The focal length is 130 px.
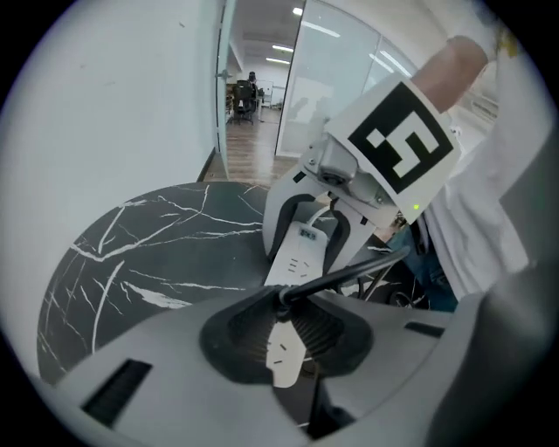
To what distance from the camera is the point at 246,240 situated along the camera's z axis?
0.567 feet

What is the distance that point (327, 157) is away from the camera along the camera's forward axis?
0.074 m

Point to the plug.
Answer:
(282, 300)

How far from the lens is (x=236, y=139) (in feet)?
6.823

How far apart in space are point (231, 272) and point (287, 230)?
85 mm

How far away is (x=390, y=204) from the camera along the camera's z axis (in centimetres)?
9.2

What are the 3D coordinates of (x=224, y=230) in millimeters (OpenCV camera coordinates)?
(-77, 10, 177)

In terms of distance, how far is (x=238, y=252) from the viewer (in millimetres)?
160

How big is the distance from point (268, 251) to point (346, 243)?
8.4 centimetres

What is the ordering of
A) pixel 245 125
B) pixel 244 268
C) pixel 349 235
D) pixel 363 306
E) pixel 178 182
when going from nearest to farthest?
pixel 363 306 → pixel 349 235 → pixel 244 268 → pixel 178 182 → pixel 245 125

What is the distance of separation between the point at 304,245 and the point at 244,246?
7.7 cm

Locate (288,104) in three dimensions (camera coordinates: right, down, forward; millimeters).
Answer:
(117, -1505, 1327)

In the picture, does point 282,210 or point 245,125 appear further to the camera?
point 245,125

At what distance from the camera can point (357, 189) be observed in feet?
0.297

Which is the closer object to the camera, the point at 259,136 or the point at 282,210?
the point at 282,210

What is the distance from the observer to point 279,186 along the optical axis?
0.121 meters

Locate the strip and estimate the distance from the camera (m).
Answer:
(301, 253), 0.145 m

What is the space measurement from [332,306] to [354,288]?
0.120 meters

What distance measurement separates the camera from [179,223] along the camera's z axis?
6.63 inches
